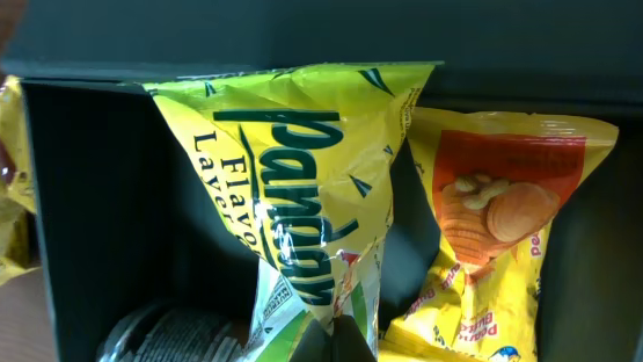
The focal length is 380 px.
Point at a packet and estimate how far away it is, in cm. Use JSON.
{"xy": [290, 135], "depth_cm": 6.6}
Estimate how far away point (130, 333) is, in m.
0.170
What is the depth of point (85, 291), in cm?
15.7
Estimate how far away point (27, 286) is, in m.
0.255
